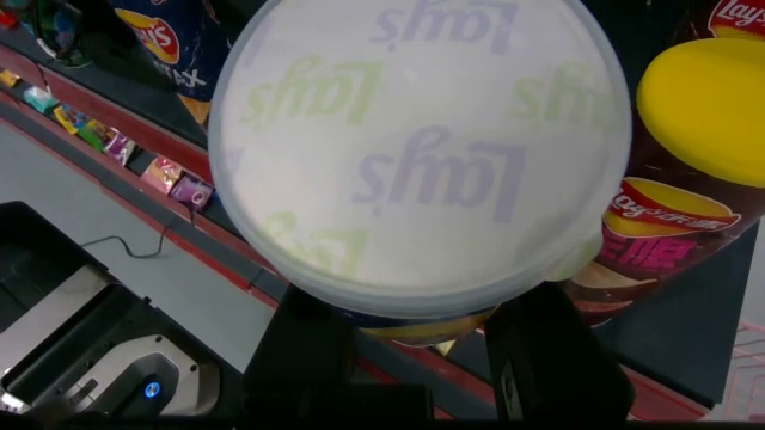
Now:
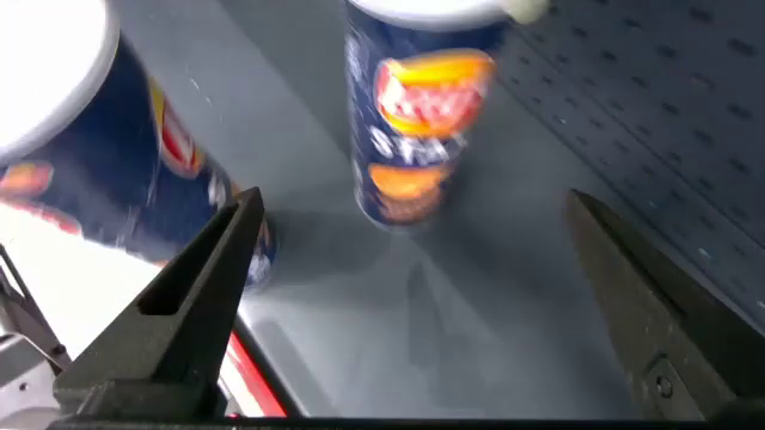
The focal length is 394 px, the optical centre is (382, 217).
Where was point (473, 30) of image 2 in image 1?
moved
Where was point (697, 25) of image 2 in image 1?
out of view
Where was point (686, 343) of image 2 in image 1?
on the gripper
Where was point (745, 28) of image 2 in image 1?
out of view
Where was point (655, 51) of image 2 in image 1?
out of view
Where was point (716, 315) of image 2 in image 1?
on the gripper
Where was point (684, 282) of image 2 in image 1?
on the gripper
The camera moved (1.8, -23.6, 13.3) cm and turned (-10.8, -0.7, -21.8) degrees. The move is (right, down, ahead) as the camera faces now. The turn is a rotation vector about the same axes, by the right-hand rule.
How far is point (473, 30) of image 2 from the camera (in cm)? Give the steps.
Same point in image 1: it moved, so can't triangulate
Estimated depth ≈ 11.6 cm
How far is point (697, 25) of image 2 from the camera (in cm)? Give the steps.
Same point in image 1: out of view, so can't triangulate
Estimated depth ≈ 21.3 cm
